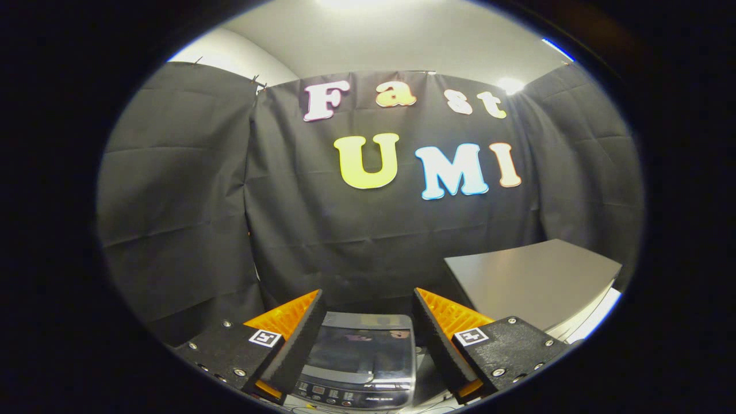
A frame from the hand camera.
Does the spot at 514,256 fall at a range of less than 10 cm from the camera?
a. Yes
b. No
b
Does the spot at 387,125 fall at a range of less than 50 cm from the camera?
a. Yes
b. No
b
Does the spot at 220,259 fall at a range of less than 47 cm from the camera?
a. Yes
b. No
b
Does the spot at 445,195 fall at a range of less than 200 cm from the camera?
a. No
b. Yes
b
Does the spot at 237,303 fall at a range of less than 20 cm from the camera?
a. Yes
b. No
b
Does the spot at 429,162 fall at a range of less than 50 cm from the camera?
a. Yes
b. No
b
